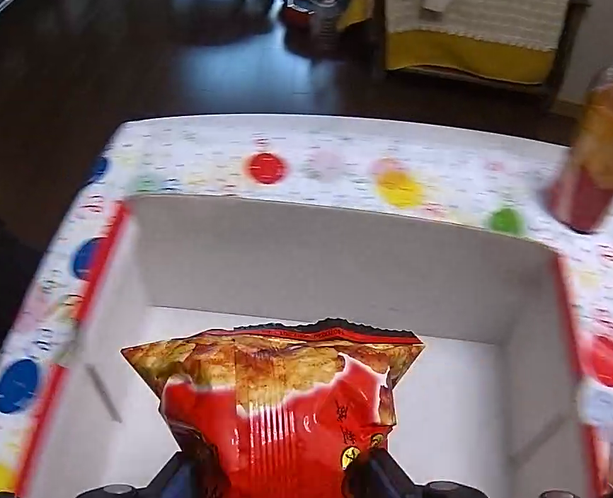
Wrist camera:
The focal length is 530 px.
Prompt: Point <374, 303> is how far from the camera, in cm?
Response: 36.6

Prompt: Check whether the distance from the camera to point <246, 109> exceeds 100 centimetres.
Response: yes

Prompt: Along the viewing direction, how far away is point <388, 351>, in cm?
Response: 15.8

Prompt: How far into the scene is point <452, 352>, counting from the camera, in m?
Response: 0.377

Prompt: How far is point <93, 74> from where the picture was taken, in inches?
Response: 82.9

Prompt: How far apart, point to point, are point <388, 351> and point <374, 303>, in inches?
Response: 8.2

